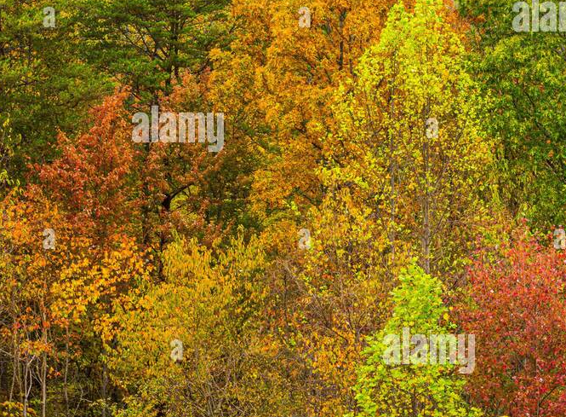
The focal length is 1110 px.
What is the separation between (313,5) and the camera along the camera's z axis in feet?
119

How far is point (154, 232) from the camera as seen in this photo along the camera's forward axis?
40.4 m

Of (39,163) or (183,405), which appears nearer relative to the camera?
(183,405)

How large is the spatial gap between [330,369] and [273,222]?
8.67m

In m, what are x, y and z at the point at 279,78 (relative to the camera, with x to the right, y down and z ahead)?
(-0.11, -4.29, 36.71)

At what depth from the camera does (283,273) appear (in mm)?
36099

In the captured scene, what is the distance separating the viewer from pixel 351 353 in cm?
2986

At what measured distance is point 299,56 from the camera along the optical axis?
3684cm

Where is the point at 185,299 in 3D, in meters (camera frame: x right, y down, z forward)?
(-2.97, 2.79, 34.12)

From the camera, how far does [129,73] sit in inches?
1738

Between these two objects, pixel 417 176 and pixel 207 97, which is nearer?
pixel 417 176

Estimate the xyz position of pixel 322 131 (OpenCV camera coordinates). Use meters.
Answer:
(1.23, -2.43, 35.52)

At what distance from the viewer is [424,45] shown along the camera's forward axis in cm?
3197

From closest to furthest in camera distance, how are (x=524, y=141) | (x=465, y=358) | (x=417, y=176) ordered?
(x=465, y=358)
(x=417, y=176)
(x=524, y=141)

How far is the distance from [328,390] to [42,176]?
12.6m

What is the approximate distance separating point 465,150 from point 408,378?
9.17m

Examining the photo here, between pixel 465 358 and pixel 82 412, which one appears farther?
pixel 82 412

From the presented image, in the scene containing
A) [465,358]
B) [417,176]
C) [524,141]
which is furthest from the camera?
[524,141]

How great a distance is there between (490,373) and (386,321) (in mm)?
2687

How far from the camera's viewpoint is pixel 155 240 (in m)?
39.7

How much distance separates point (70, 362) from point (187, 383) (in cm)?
838

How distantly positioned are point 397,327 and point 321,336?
26.6ft

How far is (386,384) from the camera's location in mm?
25166
